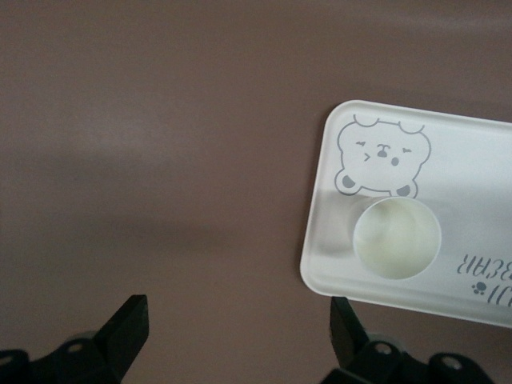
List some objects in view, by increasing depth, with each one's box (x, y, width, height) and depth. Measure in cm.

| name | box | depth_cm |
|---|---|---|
| white tray | [301, 101, 211, 226] | 34.1 |
| white cup | [350, 197, 92, 82] | 35.4 |

